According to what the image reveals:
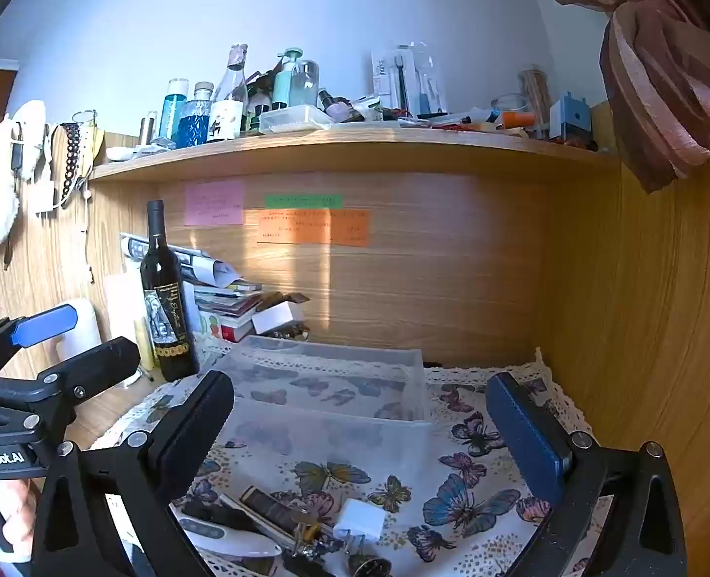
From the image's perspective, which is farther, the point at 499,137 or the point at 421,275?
the point at 421,275

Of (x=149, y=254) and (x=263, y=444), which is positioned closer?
(x=263, y=444)

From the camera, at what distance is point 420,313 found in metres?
0.517

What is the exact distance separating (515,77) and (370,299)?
0.510m

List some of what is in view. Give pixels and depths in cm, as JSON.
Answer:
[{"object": "plug adapter", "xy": [359, 521], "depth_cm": 18.1}, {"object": "wine bottle", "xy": [168, 300], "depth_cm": 38.7}, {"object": "keys", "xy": [308, 530], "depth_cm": 18.7}]

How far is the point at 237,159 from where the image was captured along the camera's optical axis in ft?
1.105

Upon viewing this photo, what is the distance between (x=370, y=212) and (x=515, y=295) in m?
0.289

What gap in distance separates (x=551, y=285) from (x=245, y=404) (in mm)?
494

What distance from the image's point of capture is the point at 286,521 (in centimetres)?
19.5

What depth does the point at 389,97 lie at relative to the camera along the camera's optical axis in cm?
40.2

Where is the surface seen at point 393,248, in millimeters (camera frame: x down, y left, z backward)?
(-67, -65, -499)

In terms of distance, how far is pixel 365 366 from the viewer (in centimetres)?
47.0

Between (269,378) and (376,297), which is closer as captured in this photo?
(269,378)

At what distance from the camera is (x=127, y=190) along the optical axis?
1.448 ft

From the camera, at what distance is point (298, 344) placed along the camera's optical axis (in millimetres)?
419

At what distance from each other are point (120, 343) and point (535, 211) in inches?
21.75

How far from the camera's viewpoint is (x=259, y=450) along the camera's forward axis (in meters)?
0.289

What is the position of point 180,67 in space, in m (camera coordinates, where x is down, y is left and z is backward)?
(-0.518, 0.411, -0.475)
